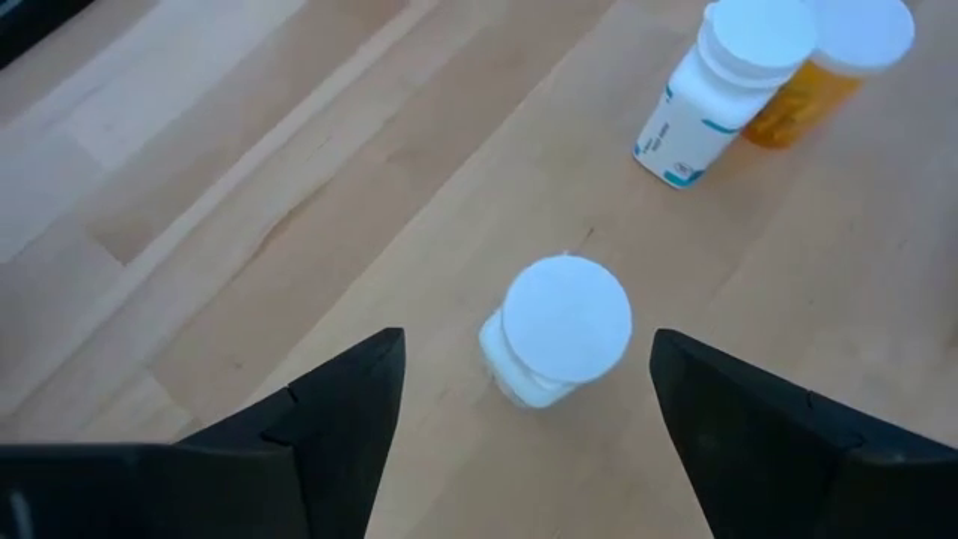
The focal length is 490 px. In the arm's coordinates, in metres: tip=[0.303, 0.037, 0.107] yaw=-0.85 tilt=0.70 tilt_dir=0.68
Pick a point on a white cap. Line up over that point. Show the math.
White cap: at (566, 312)
Where the gripper would land: (509, 388)
Error right in the picture: about 0.015 m
Error up in the picture: about 0.020 m
Picture right, in the arm's axes = (cos(yaw), sin(yaw)) = (cos(-0.85), sin(-0.85)) = (0.660, -0.751)
Picture up, in the arm's axes = (-sin(yaw), cos(yaw)) = (0.751, 0.660)
Move = error right * picture right + error up * picture up = 0.015 * (0.660, -0.751) + 0.020 * (0.751, 0.660) = (0.025, 0.002) m
New position = tip + move = (0.303, 0.037) + (0.025, 0.002) = (0.328, 0.039) m
Length of the move = sqrt(0.025^2 + 0.002^2) = 0.025 m
Lined up before the move (within 0.02 m)? 0.025 >= 0.02, so no
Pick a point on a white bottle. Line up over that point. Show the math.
White bottle: at (753, 45)
Where the gripper would land: (509, 388)
Error right in the picture: about 0.089 m
Error up in the picture: about 0.119 m
Picture right, in the arm's axes = (cos(yaw), sin(yaw)) = (cos(-0.85), sin(-0.85)) = (0.660, -0.751)
Picture up, in the arm's axes = (-sin(yaw), cos(yaw)) = (0.751, 0.660)
Move = error right * picture right + error up * picture up = 0.089 * (0.660, -0.751) + 0.119 * (0.751, 0.660) = (0.148, 0.012) m
New position = tip + move = (0.303, 0.037) + (0.148, 0.012) = (0.451, 0.049) m
Length of the move = sqrt(0.148^2 + 0.012^2) = 0.148 m
Lined up before the move (within 0.02 m)? 0.148 >= 0.02, so no
